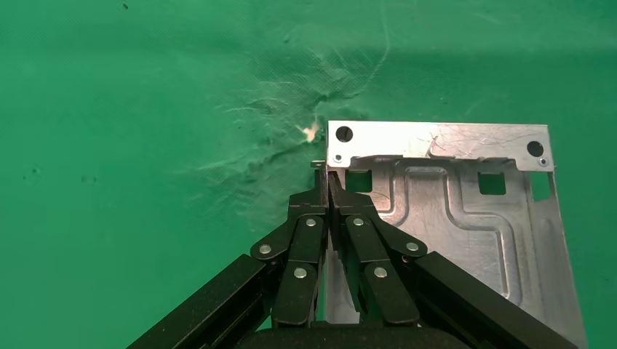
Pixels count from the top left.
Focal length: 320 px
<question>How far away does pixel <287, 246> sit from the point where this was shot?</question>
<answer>Approximately 4.1in.</answer>
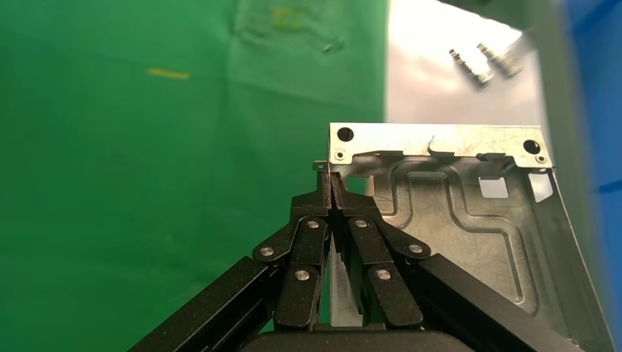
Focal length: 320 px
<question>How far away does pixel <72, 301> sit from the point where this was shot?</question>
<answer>Approximately 13.2in.</answer>
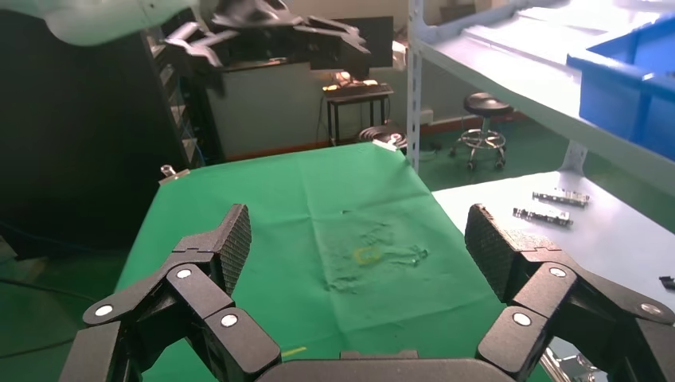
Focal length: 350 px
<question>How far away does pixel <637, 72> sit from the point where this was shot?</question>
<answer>Approximately 10.8in.</answer>
